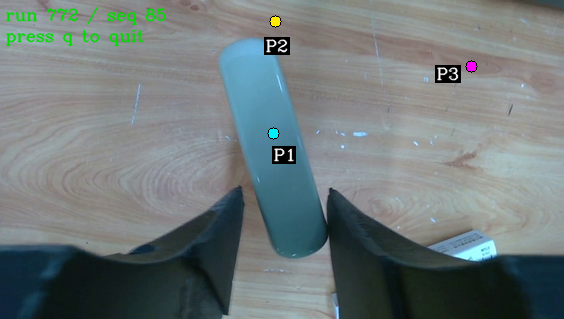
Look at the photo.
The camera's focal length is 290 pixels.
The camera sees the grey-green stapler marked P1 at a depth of 5.1 inches.
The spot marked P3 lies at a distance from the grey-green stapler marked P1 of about 5.6 inches.
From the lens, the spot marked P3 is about 7.2 inches away.
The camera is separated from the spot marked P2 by 6.4 inches.
